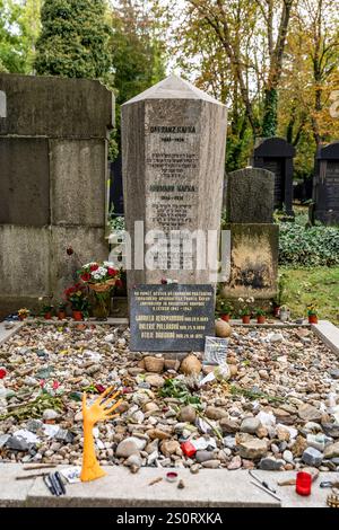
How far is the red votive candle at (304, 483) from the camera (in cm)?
264.6
